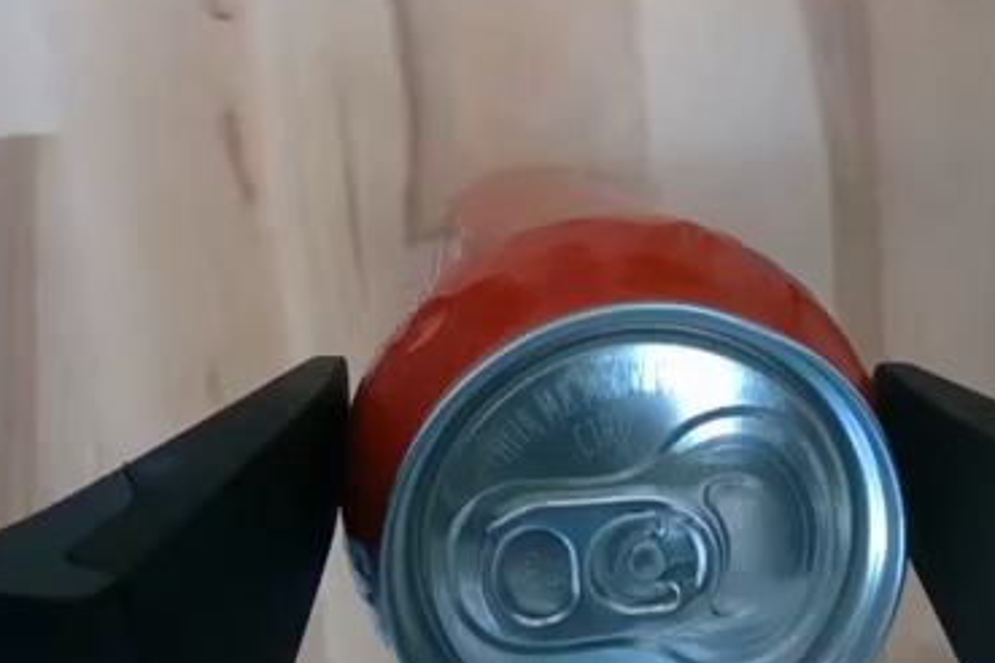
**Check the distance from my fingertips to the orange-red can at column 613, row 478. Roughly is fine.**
around 2 cm

